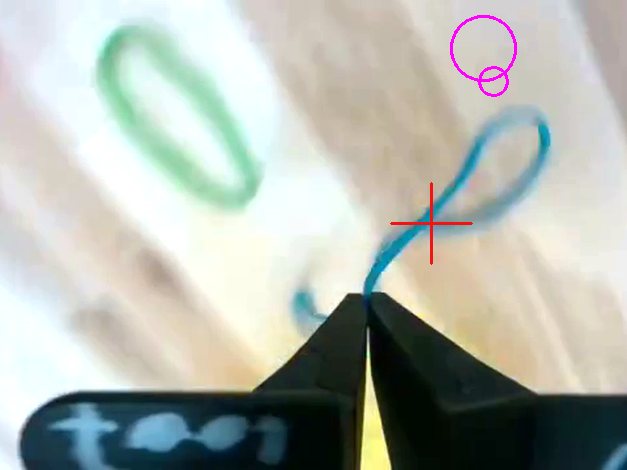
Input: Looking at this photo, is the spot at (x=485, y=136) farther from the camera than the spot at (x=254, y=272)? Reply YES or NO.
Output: NO
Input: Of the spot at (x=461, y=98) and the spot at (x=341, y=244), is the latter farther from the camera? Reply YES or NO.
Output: YES
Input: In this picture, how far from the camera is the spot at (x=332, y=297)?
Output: 0.186 m
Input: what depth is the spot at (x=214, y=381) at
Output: 0.224 m
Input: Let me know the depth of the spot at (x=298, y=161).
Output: 0.161 m
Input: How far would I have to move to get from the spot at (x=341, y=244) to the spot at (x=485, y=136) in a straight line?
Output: 0.068 m
